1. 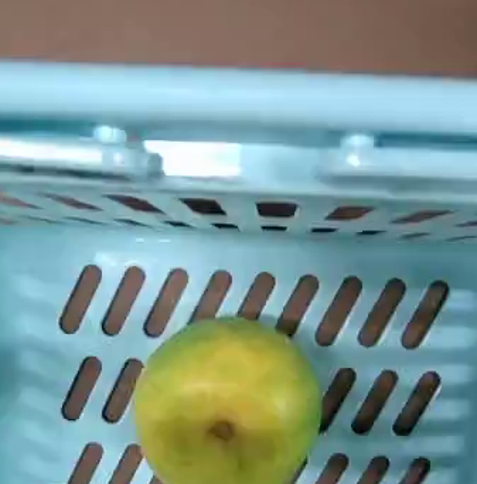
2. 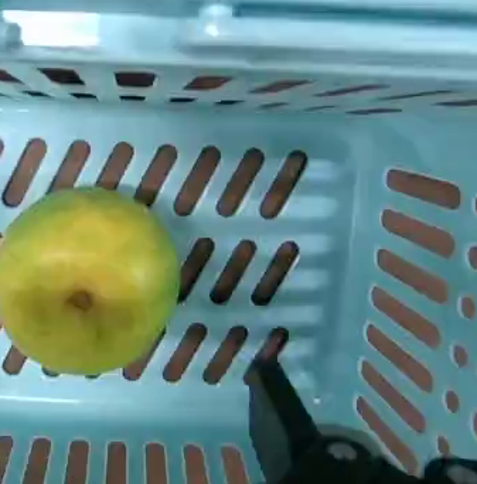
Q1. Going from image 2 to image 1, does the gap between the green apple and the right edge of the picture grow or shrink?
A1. shrink

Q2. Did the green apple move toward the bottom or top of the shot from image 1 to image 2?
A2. top

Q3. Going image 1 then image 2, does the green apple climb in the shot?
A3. yes

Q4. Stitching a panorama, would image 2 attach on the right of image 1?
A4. yes

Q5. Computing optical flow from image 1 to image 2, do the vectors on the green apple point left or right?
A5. left

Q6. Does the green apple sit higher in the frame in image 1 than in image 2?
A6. no

